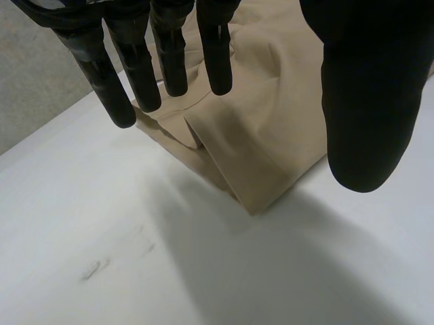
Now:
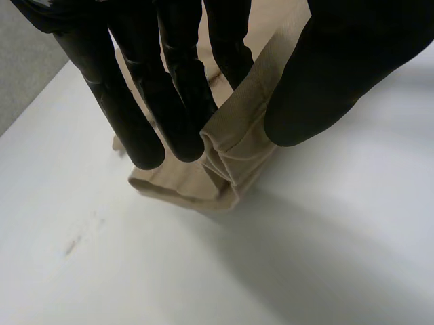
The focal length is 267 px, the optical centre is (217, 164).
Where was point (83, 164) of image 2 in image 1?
[145, 151]
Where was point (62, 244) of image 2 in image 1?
[83, 259]
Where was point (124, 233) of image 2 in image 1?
[184, 283]
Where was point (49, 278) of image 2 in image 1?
[47, 311]
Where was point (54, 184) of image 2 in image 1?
[102, 168]
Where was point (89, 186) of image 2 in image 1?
[146, 183]
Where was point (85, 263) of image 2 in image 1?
[105, 311]
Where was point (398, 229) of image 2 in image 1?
out of view
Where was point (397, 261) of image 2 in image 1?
out of view
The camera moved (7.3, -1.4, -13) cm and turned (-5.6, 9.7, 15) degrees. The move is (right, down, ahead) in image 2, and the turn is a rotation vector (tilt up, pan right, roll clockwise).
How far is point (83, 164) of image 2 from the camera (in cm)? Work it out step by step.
Same point in image 1: (145, 151)
Lens distortion: small
With the camera's turn undone = (145, 151) rotated by (5.6, -9.7, -15) degrees = (89, 150)
Disparity in y = 150 - 164 = -14 px
Pixels from centre = 150 - 164 = -14 px
Depth = (focal length * move down - pixels from centre * move ahead) / disparity = (267 * (-1.4) - (-14) * (-13)) / (-14) = (-373.8 - 182) / (-14) = -555.8 / (-14) = 39.7 cm
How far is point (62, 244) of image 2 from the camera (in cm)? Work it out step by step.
Same point in image 1: (83, 259)
Lens distortion: small
With the camera's turn undone = (83, 259) rotated by (5.6, -9.7, -15) degrees = (57, 277)
Disparity in y = 277 - 244 = 33 px
Pixels from centre = 277 - 164 = 113 px
Depth = (focal length * move down - pixels from centre * move ahead) / disparity = (267 * (-1.4) - 113 * (-13)) / 33 = (-373.8 - (-1469)) / 33 = 1095.2 / 33 = 33.2 cm
